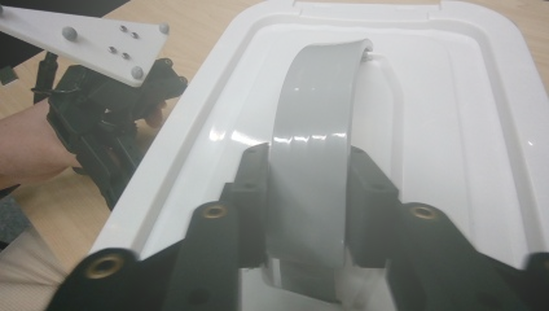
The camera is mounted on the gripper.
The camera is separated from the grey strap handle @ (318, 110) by 90 mm.
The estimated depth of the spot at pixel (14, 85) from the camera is 400 mm.
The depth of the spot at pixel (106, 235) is 121 mm.
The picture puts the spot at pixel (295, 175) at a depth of 86 mm.
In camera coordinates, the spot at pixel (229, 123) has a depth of 154 mm.
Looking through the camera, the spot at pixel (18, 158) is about 201 mm away.
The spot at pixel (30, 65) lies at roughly 425 mm from the camera.
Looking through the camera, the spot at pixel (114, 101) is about 193 mm away.
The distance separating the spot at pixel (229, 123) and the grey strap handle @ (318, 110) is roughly 75 mm.
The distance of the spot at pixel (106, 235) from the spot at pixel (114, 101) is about 108 mm.
